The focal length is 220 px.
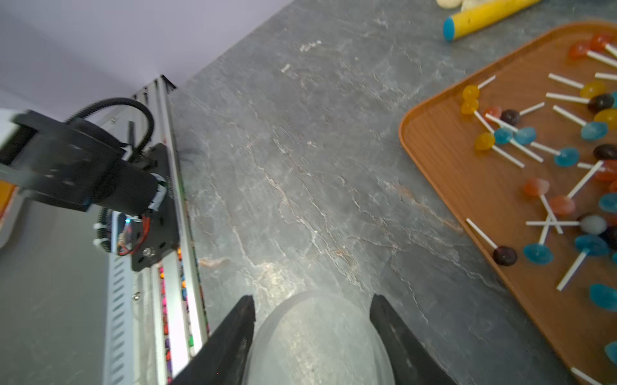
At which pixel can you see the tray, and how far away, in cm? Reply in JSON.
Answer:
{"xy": [450, 186], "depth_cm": 20.5}

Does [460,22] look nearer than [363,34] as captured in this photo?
Yes

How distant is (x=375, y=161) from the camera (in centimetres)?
24.5

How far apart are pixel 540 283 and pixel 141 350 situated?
1.262 feet

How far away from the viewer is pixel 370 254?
20.8 centimetres

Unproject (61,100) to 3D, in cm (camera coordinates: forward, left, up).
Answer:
(44.5, 51.3, 16.6)

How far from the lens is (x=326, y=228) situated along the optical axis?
0.762ft

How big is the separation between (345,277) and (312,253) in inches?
1.58

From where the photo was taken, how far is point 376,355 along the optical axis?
0.087 meters

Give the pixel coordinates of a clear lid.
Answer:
(317, 339)

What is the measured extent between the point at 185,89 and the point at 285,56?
225 millimetres

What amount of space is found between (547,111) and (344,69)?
228 mm

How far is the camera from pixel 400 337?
69 millimetres

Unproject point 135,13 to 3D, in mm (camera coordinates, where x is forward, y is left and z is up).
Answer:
(396, 322, 298)

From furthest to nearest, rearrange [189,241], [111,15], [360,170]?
1. [111,15]
2. [189,241]
3. [360,170]

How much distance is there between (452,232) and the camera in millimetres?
193

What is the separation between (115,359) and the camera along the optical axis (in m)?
0.249

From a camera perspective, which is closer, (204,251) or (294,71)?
(204,251)

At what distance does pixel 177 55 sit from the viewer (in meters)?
0.468
